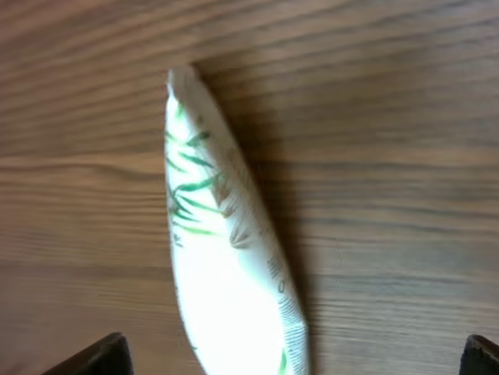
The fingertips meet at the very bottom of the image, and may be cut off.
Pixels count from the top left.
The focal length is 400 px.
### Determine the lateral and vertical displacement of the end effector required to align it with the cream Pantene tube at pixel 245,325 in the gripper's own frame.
Left: 22 mm, down: 52 mm

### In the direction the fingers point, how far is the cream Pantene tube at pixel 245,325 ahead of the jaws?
About 72 mm

